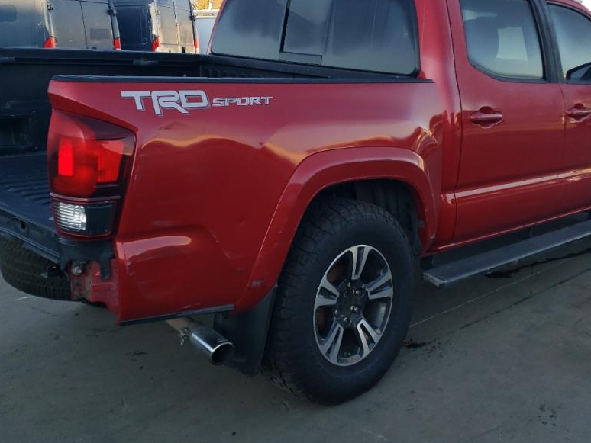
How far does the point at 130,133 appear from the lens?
247 cm

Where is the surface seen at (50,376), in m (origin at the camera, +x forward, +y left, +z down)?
(3.74, 1.25, 0.79)

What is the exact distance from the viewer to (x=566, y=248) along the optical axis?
19.2 feet

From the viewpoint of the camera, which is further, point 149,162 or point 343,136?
point 343,136

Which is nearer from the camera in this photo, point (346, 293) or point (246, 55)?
point (346, 293)

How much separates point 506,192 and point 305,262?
62.3 inches

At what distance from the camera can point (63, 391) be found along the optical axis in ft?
11.8

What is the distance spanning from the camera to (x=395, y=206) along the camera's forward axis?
143 inches

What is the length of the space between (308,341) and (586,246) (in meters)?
3.63

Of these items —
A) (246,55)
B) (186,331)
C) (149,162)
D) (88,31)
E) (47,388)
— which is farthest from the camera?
(88,31)

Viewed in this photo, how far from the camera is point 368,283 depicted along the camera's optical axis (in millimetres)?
3442

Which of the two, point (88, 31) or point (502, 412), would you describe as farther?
point (88, 31)

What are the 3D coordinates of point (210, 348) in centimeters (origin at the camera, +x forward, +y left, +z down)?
(281, 33, 49)

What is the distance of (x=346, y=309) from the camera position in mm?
3354

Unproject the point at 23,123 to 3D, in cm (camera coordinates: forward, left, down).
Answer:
(412, 154, -56)

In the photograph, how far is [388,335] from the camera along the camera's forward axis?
3.54 metres

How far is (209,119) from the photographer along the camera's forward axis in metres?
2.64

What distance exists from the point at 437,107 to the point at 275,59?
1202mm

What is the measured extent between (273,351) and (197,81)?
1.20m

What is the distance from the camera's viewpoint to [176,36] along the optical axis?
1745 cm

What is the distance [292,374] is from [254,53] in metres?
2.20

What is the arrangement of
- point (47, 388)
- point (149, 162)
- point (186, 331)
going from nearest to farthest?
point (149, 162), point (186, 331), point (47, 388)

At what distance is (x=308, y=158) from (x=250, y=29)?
6.04ft
